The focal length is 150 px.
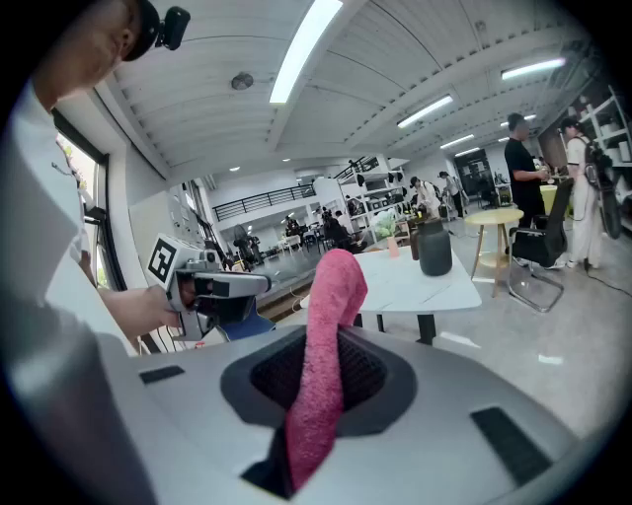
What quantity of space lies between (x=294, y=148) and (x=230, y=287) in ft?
11.29

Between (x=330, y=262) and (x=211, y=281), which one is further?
(x=211, y=281)

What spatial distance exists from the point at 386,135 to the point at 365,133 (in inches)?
42.04

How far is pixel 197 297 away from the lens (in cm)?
17.3

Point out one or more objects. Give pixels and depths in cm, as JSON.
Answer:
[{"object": "cloth", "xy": [331, 326], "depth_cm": 9.3}]

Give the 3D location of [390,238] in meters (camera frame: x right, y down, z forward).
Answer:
(0.416, -0.068, 0.859)

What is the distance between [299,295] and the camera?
7.793 ft

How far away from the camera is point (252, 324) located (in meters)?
1.27

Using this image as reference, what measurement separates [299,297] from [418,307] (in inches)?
83.08

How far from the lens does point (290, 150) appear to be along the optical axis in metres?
2.76

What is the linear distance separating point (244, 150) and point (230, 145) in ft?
0.89

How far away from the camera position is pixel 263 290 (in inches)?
7.60

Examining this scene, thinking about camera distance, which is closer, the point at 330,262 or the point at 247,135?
the point at 330,262

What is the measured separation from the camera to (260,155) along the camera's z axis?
2493 millimetres

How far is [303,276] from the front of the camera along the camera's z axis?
2923mm

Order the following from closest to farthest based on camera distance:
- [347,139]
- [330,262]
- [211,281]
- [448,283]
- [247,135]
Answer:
[330,262] → [211,281] → [448,283] → [247,135] → [347,139]

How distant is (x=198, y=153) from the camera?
184.1 centimetres

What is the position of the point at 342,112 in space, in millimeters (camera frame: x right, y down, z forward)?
(368, -2516, 2161)
